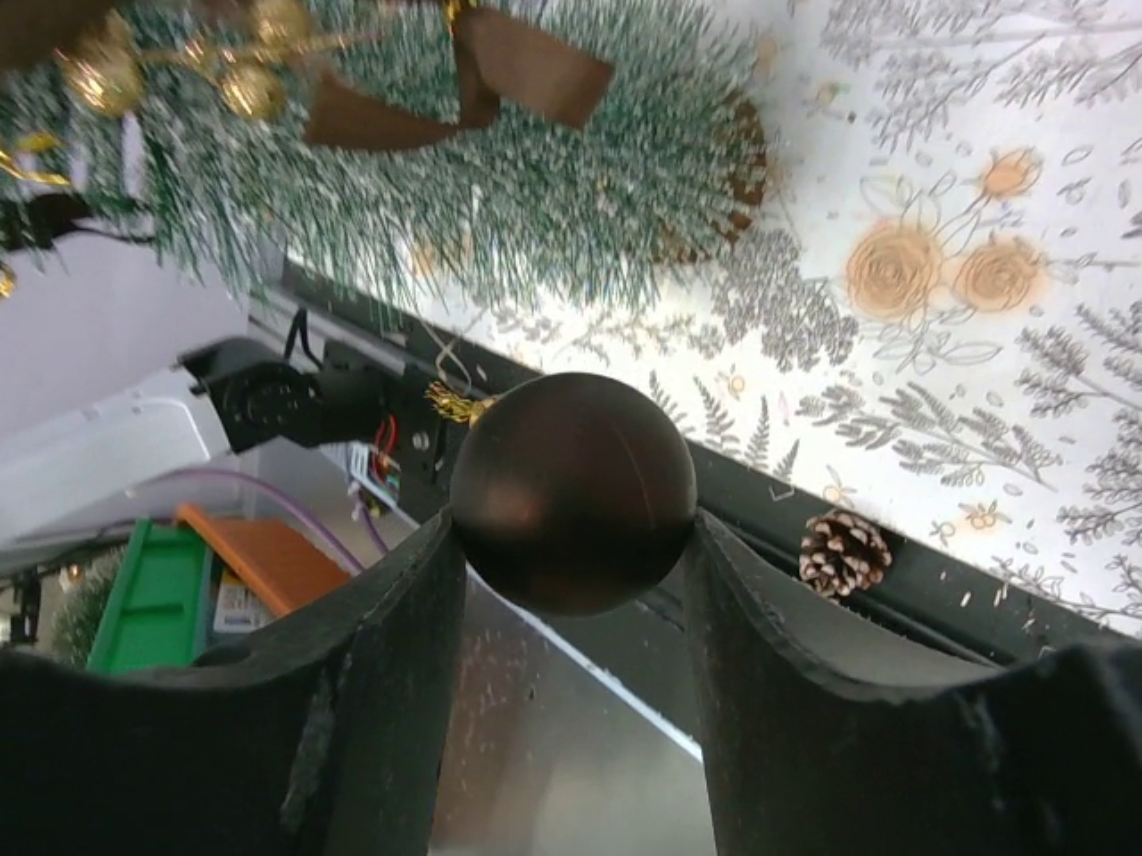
The physical width of the dark brown bauble at pixel [573, 480] comes out to five centimetres.
Given the gold glitter bauble at pixel [252, 88] and the dark brown bauble at pixel [573, 480], the farther one from the lens is the gold glitter bauble.
